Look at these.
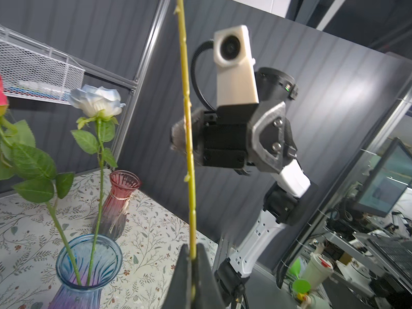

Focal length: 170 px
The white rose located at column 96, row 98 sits 12 inches from the camera.
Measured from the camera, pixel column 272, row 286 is 30 inches away.
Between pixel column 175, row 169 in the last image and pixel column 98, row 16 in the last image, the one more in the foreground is pixel column 98, row 16 in the last image.
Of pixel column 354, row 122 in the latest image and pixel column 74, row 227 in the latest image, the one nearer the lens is pixel column 74, row 227 in the latest image.
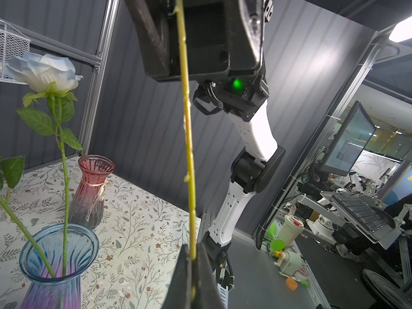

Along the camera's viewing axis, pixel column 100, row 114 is 33 inches out.
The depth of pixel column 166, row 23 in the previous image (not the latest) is 32 inches.
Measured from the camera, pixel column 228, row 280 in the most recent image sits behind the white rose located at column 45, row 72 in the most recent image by 14 inches.
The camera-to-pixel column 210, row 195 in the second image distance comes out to 35 inches.
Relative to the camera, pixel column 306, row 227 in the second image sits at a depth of 51 inches.
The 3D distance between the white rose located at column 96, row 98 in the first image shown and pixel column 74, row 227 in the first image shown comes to 19 inches.
